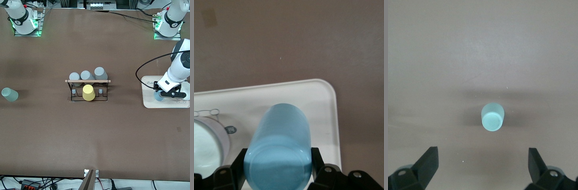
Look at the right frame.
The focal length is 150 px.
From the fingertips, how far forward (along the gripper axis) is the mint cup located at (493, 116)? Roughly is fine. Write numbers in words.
two hundred fifty-four millimetres
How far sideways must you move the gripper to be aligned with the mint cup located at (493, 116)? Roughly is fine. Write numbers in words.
right by eight millimetres
